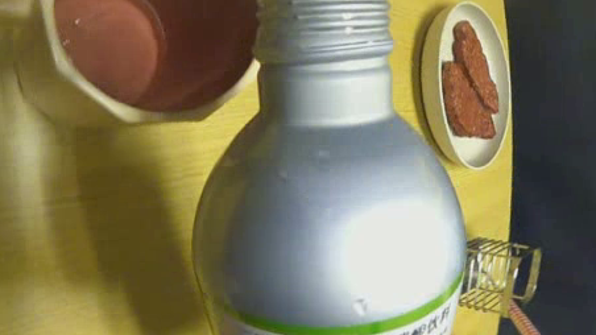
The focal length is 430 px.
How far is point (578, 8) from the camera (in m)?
0.60
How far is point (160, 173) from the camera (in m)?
0.26
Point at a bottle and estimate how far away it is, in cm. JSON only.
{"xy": [326, 218], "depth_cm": 7.6}
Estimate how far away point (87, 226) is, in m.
0.23
